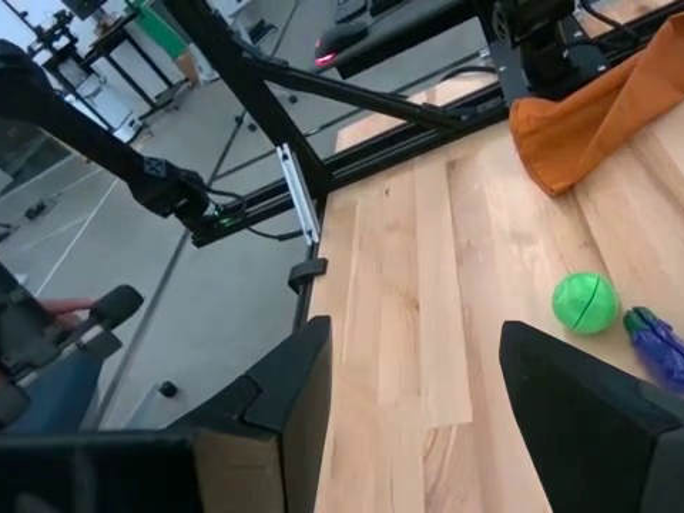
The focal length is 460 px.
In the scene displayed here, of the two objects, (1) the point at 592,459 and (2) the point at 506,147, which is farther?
(2) the point at 506,147

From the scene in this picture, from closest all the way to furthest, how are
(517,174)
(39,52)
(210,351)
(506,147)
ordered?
(517,174) → (506,147) → (210,351) → (39,52)

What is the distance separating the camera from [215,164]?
358.7 centimetres

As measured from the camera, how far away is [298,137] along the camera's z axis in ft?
2.258

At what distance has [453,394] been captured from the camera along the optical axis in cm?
40.7

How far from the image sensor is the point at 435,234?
552 mm

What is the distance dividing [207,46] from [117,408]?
6.786 ft

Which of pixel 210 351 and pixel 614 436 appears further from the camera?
pixel 210 351

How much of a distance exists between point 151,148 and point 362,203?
471.8 centimetres

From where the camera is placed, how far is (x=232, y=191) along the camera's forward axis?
312.3 centimetres

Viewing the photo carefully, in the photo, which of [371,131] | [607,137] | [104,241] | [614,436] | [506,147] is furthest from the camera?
[104,241]

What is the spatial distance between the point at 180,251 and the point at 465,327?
8.961 ft

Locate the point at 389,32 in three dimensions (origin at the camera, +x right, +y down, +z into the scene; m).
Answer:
(0.094, -0.438, 0.897)

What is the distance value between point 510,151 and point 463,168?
6.3cm

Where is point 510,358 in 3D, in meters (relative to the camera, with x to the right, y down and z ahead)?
(0.038, 0.023, 0.100)

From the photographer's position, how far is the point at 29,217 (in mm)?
5346

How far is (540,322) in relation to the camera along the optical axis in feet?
1.332

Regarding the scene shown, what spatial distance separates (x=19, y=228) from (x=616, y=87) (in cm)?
647.0

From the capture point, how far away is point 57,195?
532.0cm

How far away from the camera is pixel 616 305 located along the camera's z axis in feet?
1.156

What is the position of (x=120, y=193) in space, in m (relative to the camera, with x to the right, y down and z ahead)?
(-2.056, -0.590, 4.410)

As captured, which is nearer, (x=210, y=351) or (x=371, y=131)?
(x=371, y=131)

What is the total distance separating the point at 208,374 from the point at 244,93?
5.258ft
